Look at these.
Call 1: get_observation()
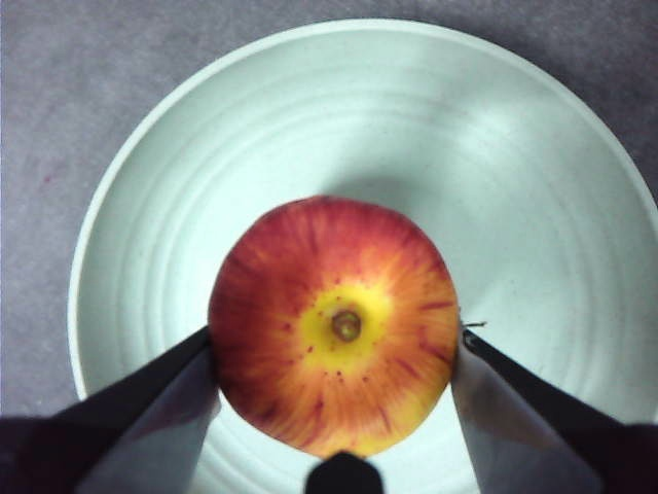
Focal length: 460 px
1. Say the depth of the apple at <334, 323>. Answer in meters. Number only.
0.108
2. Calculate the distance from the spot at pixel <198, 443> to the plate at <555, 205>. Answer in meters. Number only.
0.138
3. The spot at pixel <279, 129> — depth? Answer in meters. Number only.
0.167
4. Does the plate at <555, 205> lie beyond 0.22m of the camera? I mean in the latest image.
nope
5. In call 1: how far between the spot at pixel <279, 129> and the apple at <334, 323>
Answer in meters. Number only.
0.087
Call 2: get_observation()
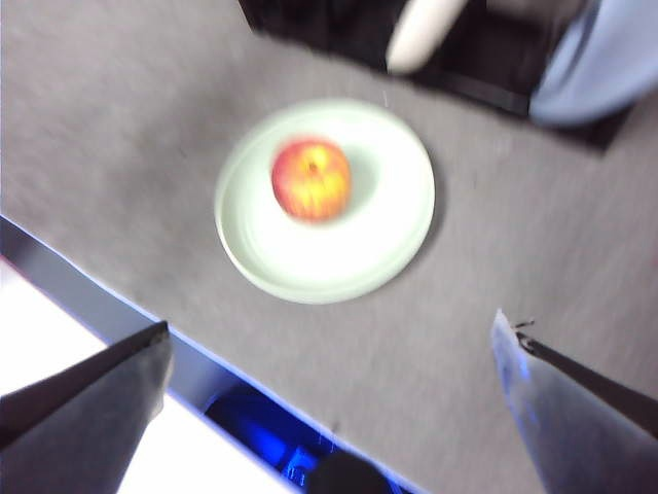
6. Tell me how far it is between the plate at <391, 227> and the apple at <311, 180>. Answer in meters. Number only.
0.088
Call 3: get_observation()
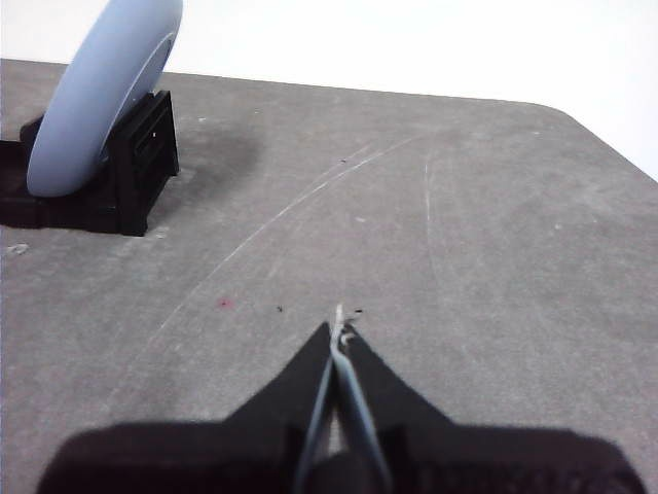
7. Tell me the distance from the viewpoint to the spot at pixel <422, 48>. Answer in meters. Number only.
0.700
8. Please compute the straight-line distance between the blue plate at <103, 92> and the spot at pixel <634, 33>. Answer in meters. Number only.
0.751
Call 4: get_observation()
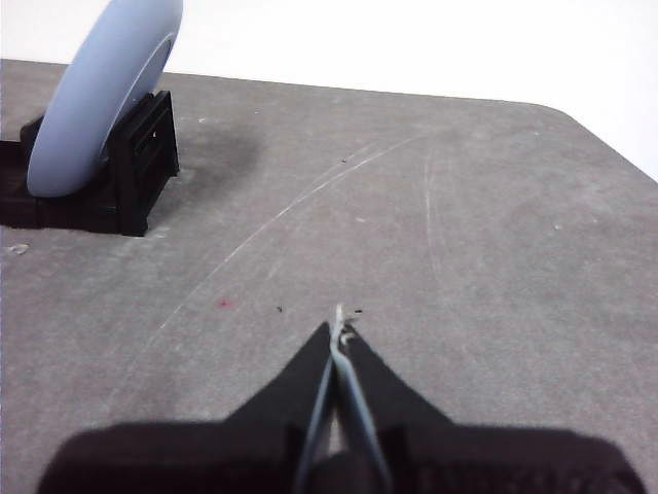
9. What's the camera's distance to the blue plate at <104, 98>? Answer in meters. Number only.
0.279
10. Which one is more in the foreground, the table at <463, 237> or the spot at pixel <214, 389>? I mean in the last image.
spot at pixel <214, 389>
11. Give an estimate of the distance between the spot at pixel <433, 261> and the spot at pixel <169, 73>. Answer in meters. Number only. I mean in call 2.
0.372
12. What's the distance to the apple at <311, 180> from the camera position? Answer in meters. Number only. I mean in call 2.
0.375
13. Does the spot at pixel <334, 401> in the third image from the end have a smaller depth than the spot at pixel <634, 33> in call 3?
yep
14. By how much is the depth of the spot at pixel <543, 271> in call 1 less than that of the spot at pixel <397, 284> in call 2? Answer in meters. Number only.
0.235
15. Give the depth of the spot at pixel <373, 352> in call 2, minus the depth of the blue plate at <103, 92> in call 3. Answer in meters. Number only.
0.106
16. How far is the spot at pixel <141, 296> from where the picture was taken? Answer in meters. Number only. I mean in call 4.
0.301
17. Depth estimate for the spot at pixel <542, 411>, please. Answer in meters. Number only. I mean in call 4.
0.257
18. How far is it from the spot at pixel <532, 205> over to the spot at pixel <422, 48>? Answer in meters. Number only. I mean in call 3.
0.355
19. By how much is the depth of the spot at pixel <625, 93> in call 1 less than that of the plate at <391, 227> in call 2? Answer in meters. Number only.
0.246
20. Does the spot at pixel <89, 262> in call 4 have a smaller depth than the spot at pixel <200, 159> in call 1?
nope
